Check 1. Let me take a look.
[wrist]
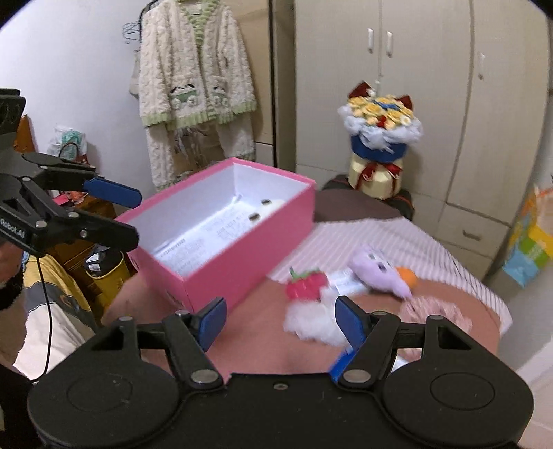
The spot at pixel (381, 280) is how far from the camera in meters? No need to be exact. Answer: Approximately 0.34 meters.
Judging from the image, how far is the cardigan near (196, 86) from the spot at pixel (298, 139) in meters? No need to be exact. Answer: Approximately 0.52 meters.
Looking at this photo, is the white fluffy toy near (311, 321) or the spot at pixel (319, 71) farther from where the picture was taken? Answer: The spot at pixel (319, 71).
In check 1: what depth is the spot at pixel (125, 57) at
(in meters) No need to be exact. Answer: Approximately 1.03 meters.
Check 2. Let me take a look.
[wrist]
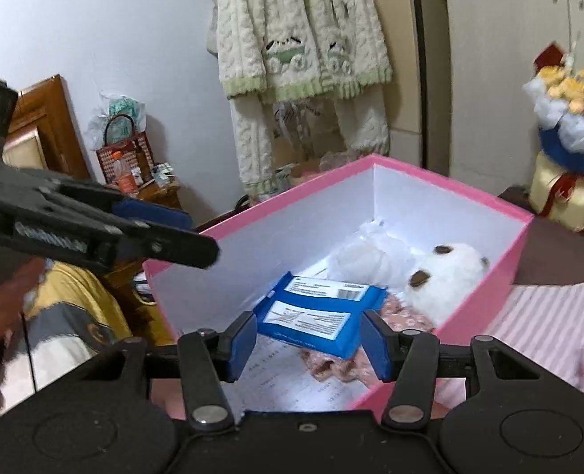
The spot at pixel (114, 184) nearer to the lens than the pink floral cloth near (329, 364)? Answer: No.
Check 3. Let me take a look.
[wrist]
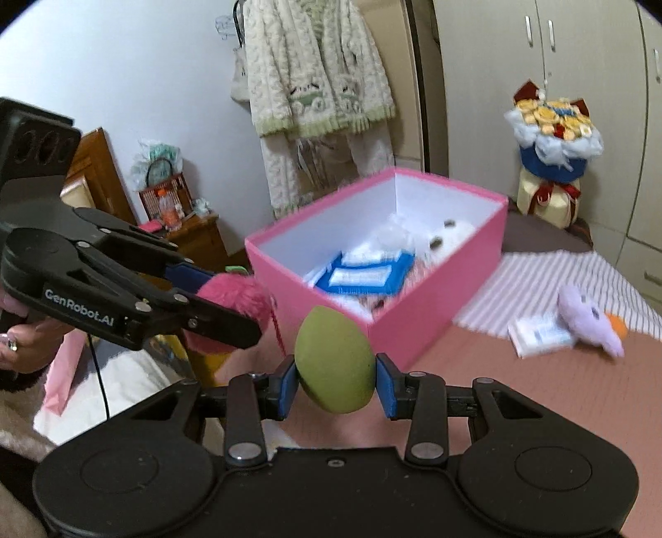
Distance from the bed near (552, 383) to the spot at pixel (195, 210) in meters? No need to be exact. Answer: Approximately 1.35 meters.
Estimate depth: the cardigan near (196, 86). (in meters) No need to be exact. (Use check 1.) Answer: Approximately 0.91 meters.
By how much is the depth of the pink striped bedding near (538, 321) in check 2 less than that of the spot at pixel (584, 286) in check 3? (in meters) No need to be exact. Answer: 0.09 meters.
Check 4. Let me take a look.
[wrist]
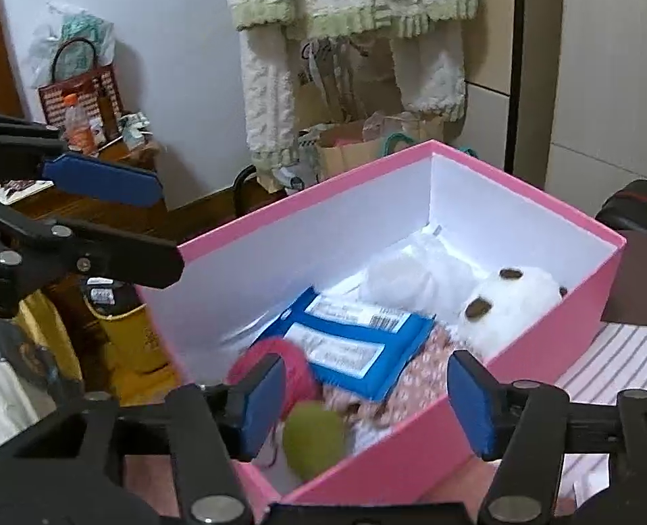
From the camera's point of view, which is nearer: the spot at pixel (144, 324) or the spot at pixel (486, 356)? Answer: The spot at pixel (486, 356).
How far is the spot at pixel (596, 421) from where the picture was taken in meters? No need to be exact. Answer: Approximately 0.08 meters.
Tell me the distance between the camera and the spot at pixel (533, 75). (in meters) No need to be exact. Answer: Approximately 1.13 meters.
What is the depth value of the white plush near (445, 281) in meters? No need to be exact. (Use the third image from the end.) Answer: Approximately 0.27 meters.
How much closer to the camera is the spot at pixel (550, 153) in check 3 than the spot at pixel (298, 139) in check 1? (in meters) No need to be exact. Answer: 0.58 meters.
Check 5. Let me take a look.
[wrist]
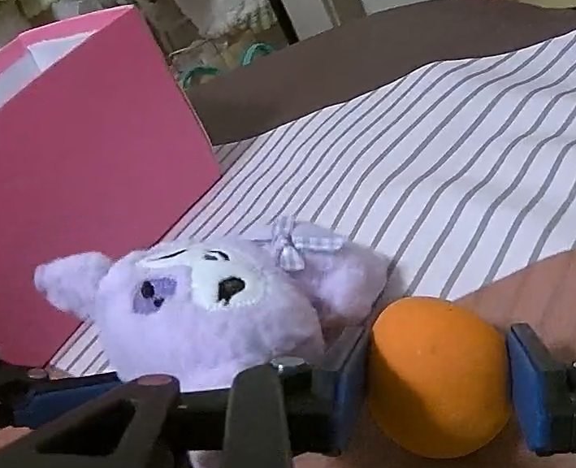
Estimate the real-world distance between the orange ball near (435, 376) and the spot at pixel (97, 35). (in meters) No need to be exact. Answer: Approximately 0.24 meters.
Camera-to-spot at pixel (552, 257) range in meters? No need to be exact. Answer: Approximately 0.20 meters.
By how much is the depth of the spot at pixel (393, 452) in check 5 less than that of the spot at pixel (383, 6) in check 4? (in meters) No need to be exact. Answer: 0.80 meters.
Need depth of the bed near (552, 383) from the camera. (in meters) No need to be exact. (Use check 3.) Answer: Approximately 0.27 meters.
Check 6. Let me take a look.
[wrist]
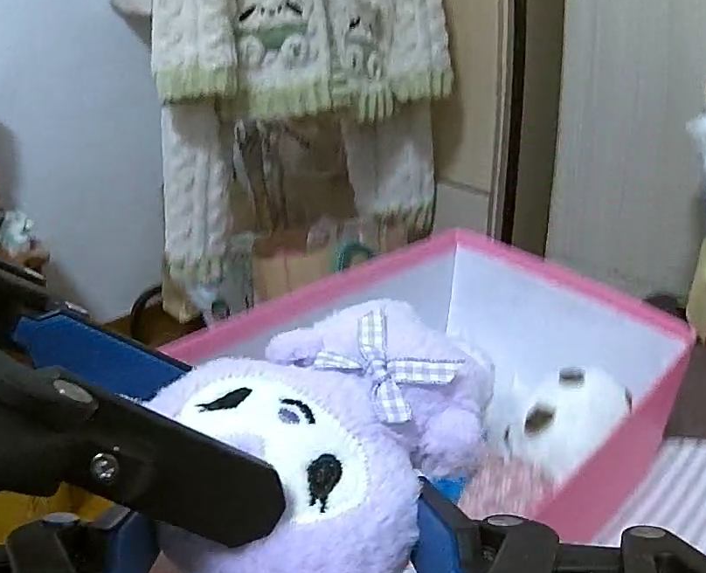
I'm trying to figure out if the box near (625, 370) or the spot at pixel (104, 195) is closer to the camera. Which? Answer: The box near (625, 370).
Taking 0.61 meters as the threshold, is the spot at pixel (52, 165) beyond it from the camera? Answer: Yes.
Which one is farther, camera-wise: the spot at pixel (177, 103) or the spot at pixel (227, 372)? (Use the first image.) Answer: The spot at pixel (177, 103).
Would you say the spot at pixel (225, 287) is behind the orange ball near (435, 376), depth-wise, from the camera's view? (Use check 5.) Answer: Yes.
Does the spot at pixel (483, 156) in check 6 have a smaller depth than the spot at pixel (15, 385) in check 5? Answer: No.
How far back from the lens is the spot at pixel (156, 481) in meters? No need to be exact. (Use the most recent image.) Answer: Approximately 0.10 meters.
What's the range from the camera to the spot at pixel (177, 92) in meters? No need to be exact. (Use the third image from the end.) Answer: Approximately 1.51 meters.
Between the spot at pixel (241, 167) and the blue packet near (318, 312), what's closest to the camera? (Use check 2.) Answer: The blue packet near (318, 312).
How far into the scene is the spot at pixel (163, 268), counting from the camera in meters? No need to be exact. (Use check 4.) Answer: Approximately 0.18 meters.
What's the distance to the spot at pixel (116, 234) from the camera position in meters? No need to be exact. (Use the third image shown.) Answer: Approximately 0.16 meters.
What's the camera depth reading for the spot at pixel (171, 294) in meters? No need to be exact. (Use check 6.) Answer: Approximately 1.68 meters.
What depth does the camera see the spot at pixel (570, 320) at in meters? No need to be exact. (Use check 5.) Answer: Approximately 0.18 meters.
